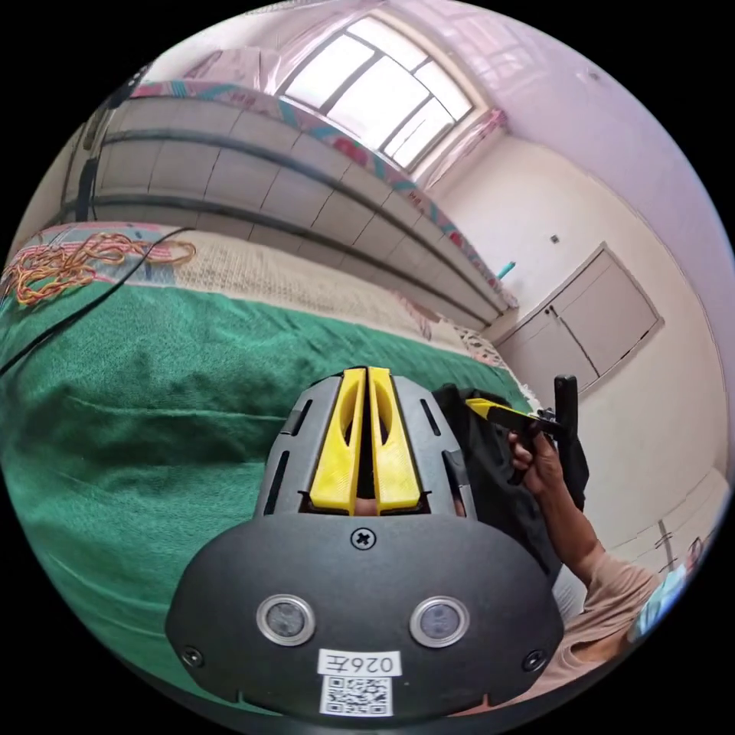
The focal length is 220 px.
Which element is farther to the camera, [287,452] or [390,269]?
[390,269]

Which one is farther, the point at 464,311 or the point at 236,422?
the point at 464,311

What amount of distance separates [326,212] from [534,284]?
2.598 metres

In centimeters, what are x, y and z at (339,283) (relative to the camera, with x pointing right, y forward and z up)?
(-8.3, 54.5, 24.6)

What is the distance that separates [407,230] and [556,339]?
7.303 feet

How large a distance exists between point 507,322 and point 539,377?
79.5cm

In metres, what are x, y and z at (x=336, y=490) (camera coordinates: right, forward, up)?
(-0.011, 0.065, -0.038)

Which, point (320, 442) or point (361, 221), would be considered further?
point (361, 221)

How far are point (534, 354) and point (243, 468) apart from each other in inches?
115.18

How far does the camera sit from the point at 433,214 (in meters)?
0.968

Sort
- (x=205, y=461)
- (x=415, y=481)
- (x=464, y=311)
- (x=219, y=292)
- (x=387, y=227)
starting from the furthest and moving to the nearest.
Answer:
(x=464, y=311) > (x=387, y=227) > (x=219, y=292) > (x=205, y=461) > (x=415, y=481)

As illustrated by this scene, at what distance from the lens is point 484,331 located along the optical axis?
2594mm

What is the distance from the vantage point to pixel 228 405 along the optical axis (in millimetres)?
199

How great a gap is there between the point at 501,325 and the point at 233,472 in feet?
9.838

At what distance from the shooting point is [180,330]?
0.637 feet

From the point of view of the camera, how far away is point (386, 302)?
63.7 centimetres

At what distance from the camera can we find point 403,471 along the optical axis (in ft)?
0.233

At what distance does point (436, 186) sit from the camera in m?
2.427

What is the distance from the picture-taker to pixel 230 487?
170mm

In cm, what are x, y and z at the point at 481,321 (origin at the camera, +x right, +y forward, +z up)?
(134.0, 236.2, 65.5)

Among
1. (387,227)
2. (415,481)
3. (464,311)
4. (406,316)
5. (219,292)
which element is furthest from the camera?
(464,311)

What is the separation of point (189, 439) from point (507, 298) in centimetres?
281.9

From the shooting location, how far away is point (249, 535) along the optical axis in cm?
4.4
